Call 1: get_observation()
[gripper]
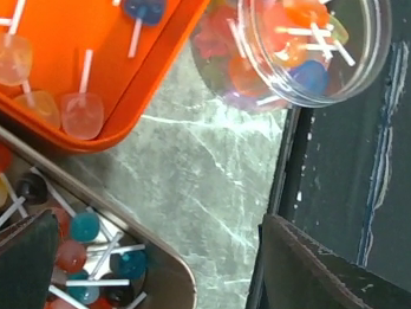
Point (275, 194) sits 28.3cm from the camera.
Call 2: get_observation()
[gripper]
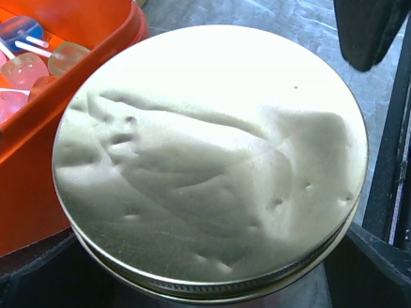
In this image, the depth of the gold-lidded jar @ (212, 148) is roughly 9.3cm.
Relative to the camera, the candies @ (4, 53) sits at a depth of 20.6cm.
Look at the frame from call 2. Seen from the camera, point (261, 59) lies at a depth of 10.8cm.
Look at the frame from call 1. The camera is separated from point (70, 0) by 21.8cm.
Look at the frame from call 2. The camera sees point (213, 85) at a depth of 10.4cm.
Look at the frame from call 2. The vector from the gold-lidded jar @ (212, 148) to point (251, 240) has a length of 2.6cm.
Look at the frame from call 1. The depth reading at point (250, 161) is 27.3cm.
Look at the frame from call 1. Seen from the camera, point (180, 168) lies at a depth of 25.0cm.
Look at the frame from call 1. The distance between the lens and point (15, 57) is 19.8cm.
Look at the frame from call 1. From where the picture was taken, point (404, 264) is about 33.0cm away.
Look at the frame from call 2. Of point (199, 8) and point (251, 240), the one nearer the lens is point (251, 240).
